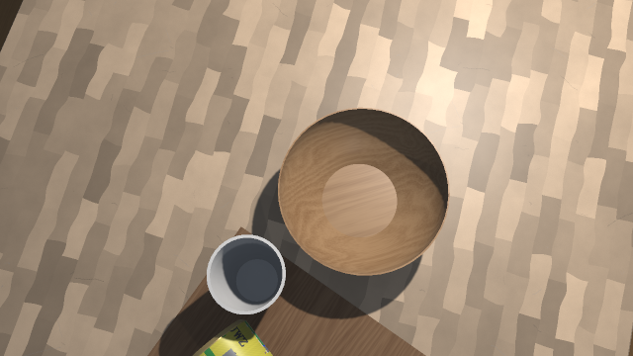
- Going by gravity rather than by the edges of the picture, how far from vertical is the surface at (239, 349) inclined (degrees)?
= 58
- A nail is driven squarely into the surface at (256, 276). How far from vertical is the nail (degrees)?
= 0
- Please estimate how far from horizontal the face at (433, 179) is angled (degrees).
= 60
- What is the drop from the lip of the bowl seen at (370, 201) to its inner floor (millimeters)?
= 61
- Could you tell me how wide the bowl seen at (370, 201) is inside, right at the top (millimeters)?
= 173
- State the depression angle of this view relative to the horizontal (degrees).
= 77
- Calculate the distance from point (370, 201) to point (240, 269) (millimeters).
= 162
